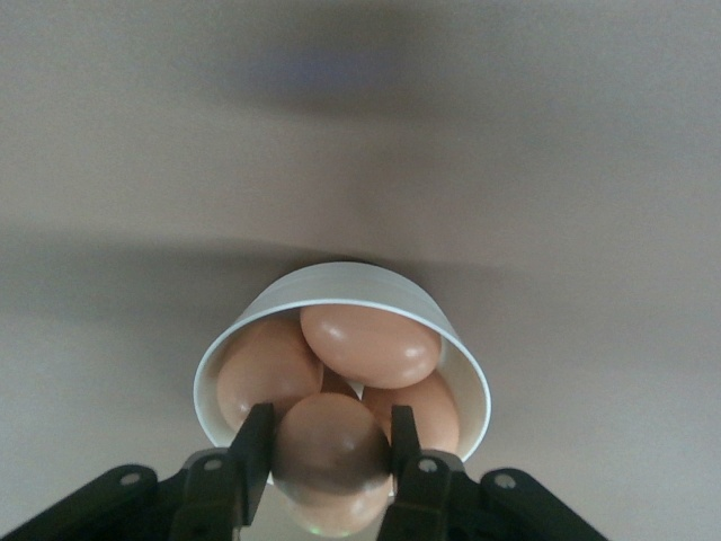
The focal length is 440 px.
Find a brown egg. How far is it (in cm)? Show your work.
Location: (376, 348)
Opposite edges: (303, 333), (437, 360)
Size in the image = sqrt((437 - 303)^2 + (360 - 333)^2) = 137 px
Actual size ≈ 5.3 cm
Depth = focal length * actual size / size in the image = 440 * 5.3 / 137 = 17.0 cm
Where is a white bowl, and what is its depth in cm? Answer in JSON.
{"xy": [358, 284], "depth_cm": 16.1}
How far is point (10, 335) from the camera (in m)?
0.21
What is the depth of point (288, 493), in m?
0.13
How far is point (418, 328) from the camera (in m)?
0.16
